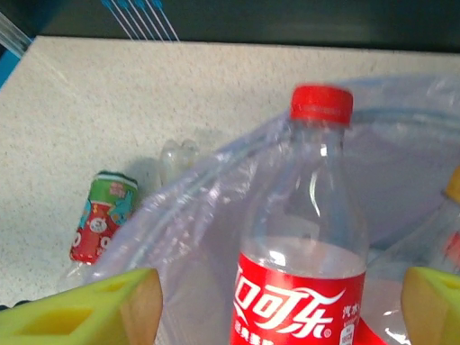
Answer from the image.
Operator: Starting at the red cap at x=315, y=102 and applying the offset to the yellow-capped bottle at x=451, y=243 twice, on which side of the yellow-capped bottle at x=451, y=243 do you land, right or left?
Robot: Right.
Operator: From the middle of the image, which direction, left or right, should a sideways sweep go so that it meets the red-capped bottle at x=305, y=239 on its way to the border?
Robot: Right.
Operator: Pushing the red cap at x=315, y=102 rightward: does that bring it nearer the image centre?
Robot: No.
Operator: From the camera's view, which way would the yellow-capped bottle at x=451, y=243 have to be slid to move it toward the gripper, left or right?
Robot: Left.
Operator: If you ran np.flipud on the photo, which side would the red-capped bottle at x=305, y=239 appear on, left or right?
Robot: Right.
